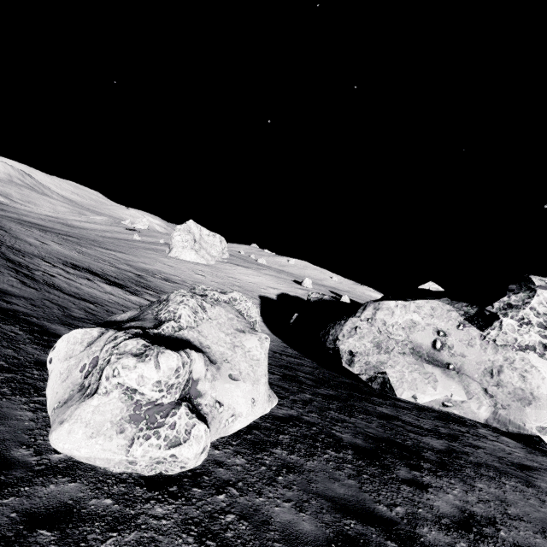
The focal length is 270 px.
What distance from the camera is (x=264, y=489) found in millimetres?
4500

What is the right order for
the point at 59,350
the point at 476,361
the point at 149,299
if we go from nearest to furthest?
1. the point at 59,350
2. the point at 476,361
3. the point at 149,299

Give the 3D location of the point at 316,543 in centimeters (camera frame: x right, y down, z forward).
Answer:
(60, 373, 378)

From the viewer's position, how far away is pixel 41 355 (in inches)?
251

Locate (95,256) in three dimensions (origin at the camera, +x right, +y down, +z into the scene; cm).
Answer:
(-1844, -172, 2830)

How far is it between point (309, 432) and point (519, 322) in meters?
10.4

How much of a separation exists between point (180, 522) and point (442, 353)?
42.6 ft

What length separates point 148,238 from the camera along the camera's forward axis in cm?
7481

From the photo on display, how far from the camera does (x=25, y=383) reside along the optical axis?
5.09 metres

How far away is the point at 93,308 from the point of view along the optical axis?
12898 millimetres

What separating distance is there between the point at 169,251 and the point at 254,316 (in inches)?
1791

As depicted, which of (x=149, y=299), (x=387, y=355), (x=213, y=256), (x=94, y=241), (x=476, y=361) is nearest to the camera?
(x=476, y=361)

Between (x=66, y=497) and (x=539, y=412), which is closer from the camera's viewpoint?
(x=66, y=497)

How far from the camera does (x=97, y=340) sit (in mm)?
4746

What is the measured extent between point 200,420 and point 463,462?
893 cm

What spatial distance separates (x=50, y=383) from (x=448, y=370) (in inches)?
559

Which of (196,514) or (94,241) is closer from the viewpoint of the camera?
(196,514)

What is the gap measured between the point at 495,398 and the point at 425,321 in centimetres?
397

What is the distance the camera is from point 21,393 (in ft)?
15.7

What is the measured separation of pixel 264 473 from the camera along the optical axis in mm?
4914

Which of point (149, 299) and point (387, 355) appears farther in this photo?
point (149, 299)

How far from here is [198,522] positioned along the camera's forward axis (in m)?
3.49

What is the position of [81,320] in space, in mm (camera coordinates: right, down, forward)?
(-7131, 1763, 10164)
